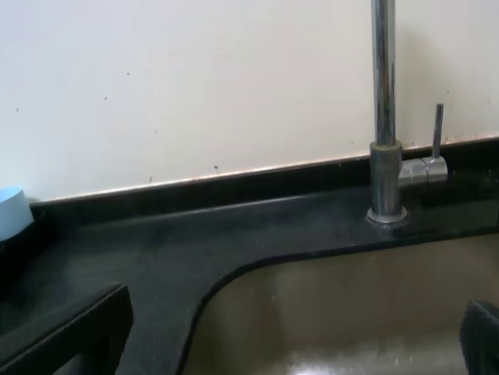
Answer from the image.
**Question:** Estimate the left/right move needed to align the gripper with the faucet at <395, 173>. Answer in inches.
**Answer:** 4.4 inches right

**Question:** Give me the range from the camera to the faucet at <395, 173>. Answer in inches.
**Answer:** 15.9 inches

